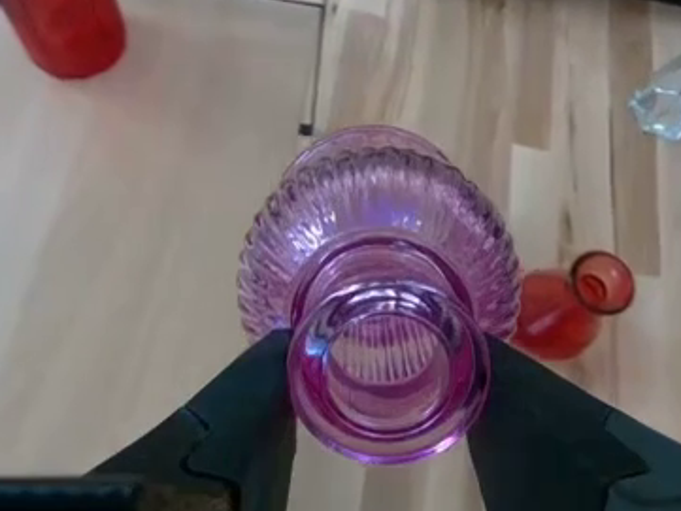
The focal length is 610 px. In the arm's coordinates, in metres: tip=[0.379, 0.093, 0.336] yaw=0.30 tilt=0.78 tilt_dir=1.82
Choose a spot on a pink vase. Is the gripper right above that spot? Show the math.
Pink vase: at (376, 259)
Going straight down, the gripper lands at: (388, 360)
Gap right in the image ≈ -0.003 m
Gap up in the image ≈ 0.014 m
Image right, in the arm's axes = (cos(yaw), sin(yaw)) = (cos(0.30), sin(0.30)) = (0.955, 0.296)
Image up, in the arm's axes = (-sin(yaw), cos(yaw)) = (-0.296, 0.955)
Move = gap right * image right + gap up * image up = -0.003 * (0.955, 0.296) + 0.014 * (-0.296, 0.955) = (-0.007, 0.012) m
Target = tip + move = (0.379, 0.093) + (-0.007, 0.012) = (0.372, 0.105) m
Distance to move = sqrt((-0.007)^2 + 0.012^2) = 0.014 m
Lined up (within 0.02 m)? 0.014 < 0.02, so yes
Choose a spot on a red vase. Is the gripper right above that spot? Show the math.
Red vase: at (581, 295)
Going straight down, the gripper lands at: (388, 360)
Gap right in the image ≈ 0.161 m
Gap up in the image ≈ 0.110 m
Image right, in the arm's axes = (cos(yaw), sin(yaw)) = (cos(0.30), sin(0.30)) = (0.955, 0.296)
Image up, in the arm's axes = (-sin(yaw), cos(yaw)) = (-0.296, 0.955)
Move = gap right * image right + gap up * image up = 0.161 * (0.955, 0.296) + 0.110 * (-0.296, 0.955) = (0.121, 0.153) m
Target = tip + move = (0.379, 0.093) + (0.121, 0.153) = (0.500, 0.246) m
Distance to move = sqrt(0.121^2 + 0.153^2) = 0.195 m
Lined up (within 0.02 m)? 0.195 >= 0.02, so no
